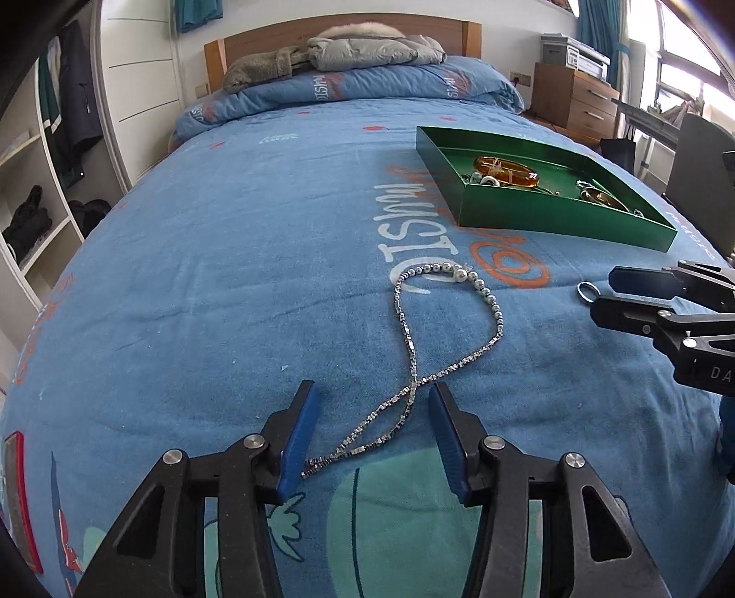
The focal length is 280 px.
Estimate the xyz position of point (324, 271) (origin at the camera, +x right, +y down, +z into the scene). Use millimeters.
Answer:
(-30, -26, 170)

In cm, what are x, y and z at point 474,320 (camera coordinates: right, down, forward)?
(5.3, 0.4, 14.1)

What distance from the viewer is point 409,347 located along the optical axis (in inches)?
5.22

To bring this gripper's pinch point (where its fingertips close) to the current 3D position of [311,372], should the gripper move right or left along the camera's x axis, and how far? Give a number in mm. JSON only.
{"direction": "left", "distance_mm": 28}

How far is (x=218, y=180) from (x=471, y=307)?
37.1 centimetres

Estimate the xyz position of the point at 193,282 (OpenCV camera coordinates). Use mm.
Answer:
(-131, -23, 175)

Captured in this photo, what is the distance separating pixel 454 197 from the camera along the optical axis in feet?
0.66

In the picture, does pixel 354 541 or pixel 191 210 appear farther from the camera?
pixel 191 210

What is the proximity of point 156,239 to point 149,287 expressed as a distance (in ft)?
0.31

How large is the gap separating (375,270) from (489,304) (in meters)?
0.07

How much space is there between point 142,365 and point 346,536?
0.15m

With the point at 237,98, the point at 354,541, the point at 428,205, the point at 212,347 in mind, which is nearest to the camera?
the point at 354,541

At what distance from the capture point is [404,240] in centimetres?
18.6

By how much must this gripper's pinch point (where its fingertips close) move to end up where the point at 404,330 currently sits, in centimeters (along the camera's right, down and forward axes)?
(1.5, -2.6, 0.8)

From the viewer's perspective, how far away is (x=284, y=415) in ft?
0.29

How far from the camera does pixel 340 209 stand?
0.722 ft

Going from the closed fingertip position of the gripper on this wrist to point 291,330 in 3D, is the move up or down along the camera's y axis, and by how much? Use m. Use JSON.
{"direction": "up", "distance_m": 0.026}

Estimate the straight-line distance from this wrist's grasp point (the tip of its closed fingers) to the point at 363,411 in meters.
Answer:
0.02

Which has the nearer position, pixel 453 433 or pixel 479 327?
pixel 453 433

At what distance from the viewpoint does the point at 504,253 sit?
0.18 meters

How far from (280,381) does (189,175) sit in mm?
465

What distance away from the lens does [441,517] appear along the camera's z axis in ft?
0.28

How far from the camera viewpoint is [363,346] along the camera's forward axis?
0.13 metres

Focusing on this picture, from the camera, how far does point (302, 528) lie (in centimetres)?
8.3

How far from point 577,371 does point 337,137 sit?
45.1 cm

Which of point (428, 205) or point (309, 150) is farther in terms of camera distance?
point (309, 150)

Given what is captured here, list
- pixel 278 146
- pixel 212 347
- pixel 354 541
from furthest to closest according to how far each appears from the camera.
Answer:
pixel 278 146
pixel 212 347
pixel 354 541
